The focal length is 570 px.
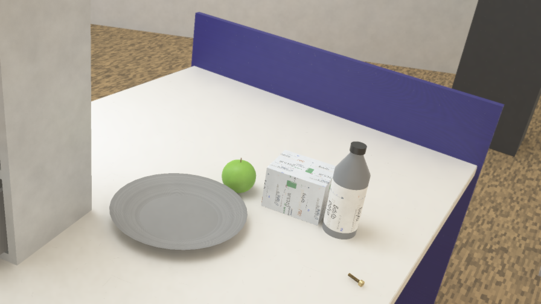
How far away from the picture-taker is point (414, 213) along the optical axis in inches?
48.44

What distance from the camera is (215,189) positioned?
1172 millimetres

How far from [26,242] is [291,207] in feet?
1.600

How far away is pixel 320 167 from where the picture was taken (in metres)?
1.160

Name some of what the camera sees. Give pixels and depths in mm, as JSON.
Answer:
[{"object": "bottle", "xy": [347, 194], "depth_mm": 1061}, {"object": "box", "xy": [297, 186], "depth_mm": 1119}, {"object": "plate", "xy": [178, 211], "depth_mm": 1108}]

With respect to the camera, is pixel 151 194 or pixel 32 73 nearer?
pixel 32 73

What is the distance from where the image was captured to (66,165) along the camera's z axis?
96.5 cm

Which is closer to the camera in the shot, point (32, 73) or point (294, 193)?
point (32, 73)

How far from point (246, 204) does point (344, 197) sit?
0.215 m

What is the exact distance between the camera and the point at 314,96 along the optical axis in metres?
1.661

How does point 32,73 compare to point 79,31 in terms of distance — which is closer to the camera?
point 32,73

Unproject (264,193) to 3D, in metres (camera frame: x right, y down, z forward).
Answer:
(-0.013, 0.083, 1.158)

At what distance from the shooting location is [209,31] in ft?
5.824

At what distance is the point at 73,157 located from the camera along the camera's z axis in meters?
0.979

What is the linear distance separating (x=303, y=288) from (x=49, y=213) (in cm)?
44.3

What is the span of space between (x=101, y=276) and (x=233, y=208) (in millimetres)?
296

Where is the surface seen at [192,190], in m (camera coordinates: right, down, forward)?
(-0.160, 0.078, 1.172)

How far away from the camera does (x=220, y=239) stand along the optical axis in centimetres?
101.9
